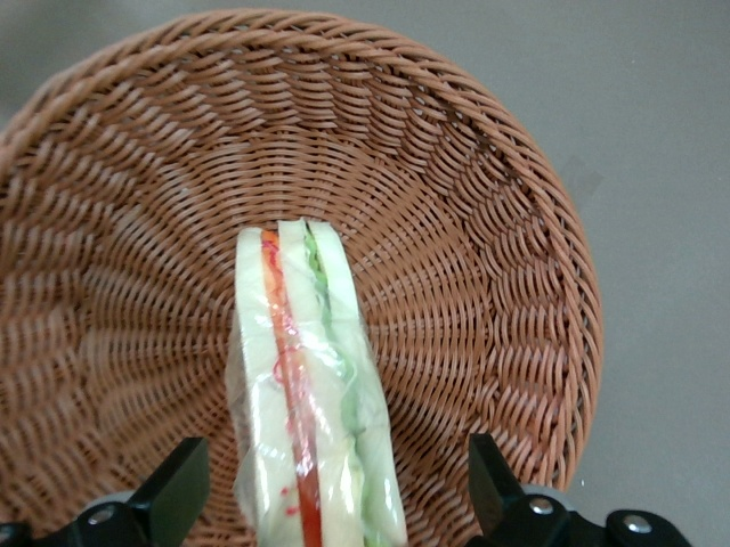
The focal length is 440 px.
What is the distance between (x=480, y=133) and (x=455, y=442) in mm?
160

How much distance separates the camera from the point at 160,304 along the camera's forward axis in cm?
22.9

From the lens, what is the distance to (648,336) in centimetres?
26.2

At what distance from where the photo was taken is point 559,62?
25.6cm

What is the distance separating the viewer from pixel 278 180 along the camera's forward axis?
0.231 meters

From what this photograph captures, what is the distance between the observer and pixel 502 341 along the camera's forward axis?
0.784 ft

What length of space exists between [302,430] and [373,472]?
27 millimetres

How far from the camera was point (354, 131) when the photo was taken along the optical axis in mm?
233

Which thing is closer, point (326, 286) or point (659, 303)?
point (326, 286)

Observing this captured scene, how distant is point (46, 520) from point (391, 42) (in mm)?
263

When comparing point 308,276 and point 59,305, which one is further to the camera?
point 59,305

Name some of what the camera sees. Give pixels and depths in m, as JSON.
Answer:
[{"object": "sandwich", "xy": [310, 399], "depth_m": 0.153}]

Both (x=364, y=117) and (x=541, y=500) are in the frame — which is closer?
(x=541, y=500)

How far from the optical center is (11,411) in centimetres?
20.3

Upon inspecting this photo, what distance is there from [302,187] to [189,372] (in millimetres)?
113

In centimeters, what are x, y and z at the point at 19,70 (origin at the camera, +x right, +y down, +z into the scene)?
(-18.5, -11.2, 23.5)

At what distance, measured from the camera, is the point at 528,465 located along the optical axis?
207 millimetres

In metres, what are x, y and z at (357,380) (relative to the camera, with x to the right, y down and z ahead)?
(-0.004, 0.037, 0.163)
